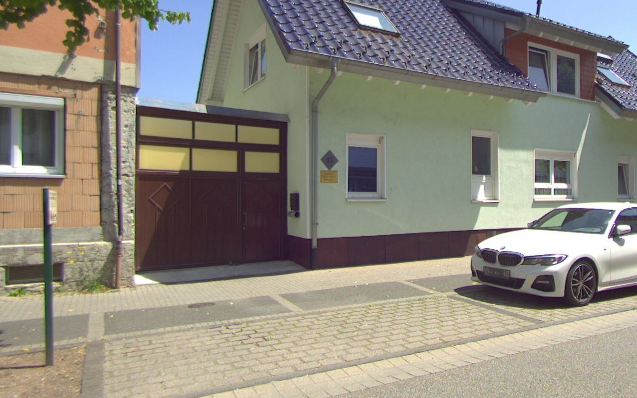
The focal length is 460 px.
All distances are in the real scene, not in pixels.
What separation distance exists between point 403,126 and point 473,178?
265 cm

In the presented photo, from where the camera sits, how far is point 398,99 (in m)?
10.5

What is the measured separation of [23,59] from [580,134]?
14.0 meters

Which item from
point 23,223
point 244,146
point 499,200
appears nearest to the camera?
point 23,223

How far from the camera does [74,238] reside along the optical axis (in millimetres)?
7804

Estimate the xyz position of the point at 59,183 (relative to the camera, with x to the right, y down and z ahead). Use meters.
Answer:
(-4.05, -0.24, 7.75)

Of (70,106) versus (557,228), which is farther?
(70,106)

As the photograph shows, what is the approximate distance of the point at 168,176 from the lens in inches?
367

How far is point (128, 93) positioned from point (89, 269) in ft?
9.37

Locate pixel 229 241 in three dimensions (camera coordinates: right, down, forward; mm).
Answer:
(-1846, 849, 9918)

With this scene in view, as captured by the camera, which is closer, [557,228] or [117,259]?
[557,228]

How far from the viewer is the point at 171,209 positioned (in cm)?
940

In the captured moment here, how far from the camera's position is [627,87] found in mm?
14559

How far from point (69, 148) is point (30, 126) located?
795 mm

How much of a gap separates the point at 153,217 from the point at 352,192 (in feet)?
13.2

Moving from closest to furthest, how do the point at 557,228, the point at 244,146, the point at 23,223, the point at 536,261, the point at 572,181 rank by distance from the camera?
the point at 536,261
the point at 557,228
the point at 23,223
the point at 244,146
the point at 572,181

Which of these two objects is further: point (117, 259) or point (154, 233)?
point (154, 233)

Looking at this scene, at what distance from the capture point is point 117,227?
26.4ft

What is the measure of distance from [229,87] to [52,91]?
7.13m

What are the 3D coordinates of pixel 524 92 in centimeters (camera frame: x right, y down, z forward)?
(530, -264, 1125)

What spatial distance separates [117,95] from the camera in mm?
8055

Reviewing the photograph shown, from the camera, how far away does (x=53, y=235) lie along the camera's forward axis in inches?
304

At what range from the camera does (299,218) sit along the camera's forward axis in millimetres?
9691
